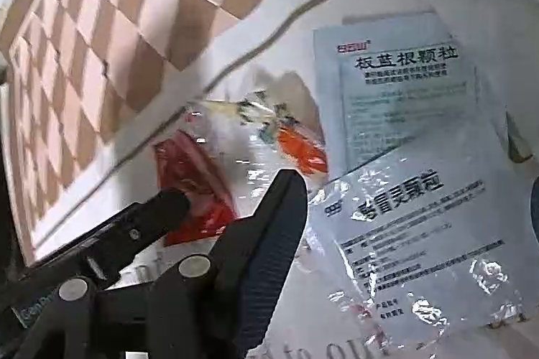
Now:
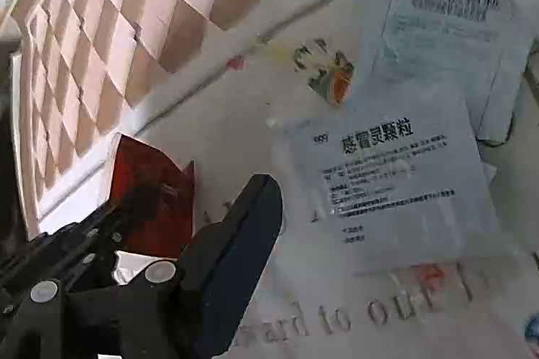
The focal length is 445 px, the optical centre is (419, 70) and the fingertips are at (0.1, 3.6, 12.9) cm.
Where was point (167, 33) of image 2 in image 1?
[131, 72]
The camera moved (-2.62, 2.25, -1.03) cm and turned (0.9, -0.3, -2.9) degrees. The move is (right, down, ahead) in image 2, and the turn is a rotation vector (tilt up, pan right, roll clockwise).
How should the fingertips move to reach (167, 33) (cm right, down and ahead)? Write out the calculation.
Same point in image 1: (131, 72)
Lens distortion: too large to triangulate
Depth by eye ~ 30.2 cm
Right of the camera ~ -19.3 cm
Down from the camera ~ -2.8 cm
Offset = (right, down, depth) - fingertips = (-19.3, -2.8, 30.2) - (0.1, 3.6, 12.9) = (-19.4, -6.4, 17.3) cm
If I closed now, would that point be between the fingertips? no
